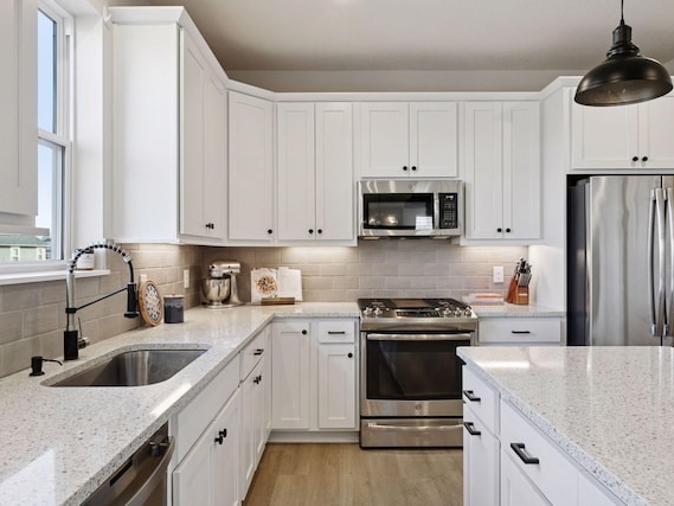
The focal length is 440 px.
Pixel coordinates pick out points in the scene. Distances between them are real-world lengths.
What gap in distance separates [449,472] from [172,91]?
8.61 feet

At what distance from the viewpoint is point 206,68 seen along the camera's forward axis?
2628 millimetres

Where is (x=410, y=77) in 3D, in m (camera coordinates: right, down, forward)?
(0.60, -1.44, 3.64)

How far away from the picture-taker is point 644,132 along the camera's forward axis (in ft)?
9.87

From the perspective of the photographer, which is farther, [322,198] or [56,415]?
[322,198]

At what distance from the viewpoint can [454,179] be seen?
10.8 ft

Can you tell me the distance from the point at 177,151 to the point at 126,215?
0.40 metres

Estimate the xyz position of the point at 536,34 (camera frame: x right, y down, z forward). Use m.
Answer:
(1.37, -1.50, 3.04)

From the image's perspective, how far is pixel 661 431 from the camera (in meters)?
0.96

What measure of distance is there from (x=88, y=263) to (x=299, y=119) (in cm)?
184

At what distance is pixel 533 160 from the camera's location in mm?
3273

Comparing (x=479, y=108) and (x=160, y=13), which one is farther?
(x=479, y=108)

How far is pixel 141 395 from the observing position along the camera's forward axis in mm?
1265

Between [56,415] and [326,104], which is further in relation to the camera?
[326,104]

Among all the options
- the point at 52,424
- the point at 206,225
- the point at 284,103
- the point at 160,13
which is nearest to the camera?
the point at 52,424

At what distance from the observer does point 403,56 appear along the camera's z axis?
3.37m

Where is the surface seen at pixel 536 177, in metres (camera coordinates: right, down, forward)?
(1.47, -0.56, 3.27)

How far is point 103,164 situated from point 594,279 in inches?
113

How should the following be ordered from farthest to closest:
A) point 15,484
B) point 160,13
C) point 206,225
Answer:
point 206,225 → point 160,13 → point 15,484

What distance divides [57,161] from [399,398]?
238cm

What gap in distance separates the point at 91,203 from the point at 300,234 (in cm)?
150

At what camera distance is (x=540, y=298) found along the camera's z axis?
10.9 ft

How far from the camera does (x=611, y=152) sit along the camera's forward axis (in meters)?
3.01
